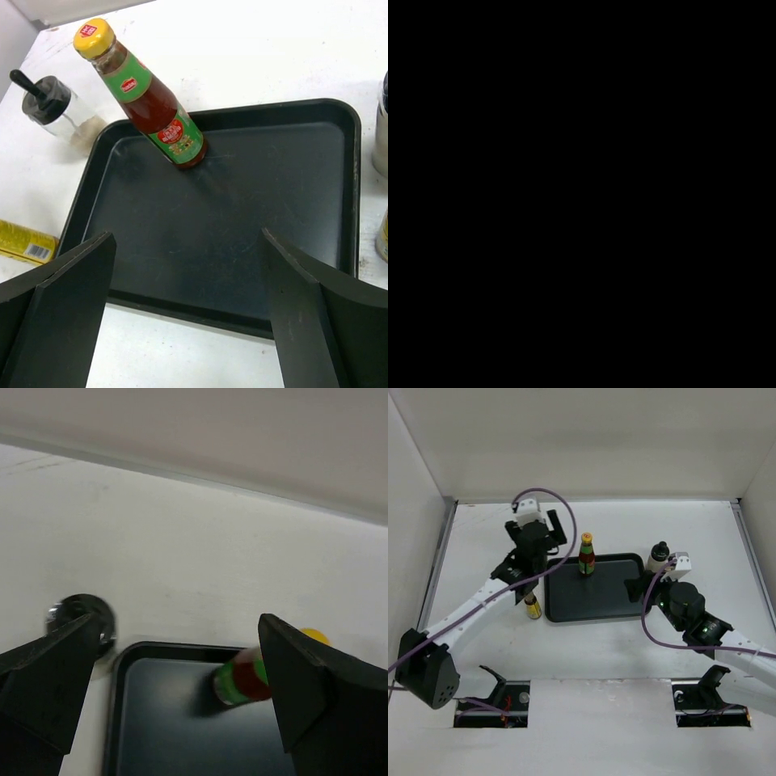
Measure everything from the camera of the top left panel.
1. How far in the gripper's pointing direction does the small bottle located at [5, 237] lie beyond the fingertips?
~11.4 centimeters
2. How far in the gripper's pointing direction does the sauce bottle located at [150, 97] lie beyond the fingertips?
~18.0 centimeters
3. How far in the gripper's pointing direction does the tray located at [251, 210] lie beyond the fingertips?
~12.5 centimeters
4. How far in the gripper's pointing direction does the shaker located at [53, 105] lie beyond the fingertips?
~26.3 centimeters
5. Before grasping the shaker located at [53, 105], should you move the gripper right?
nope
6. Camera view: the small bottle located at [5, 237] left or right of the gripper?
left
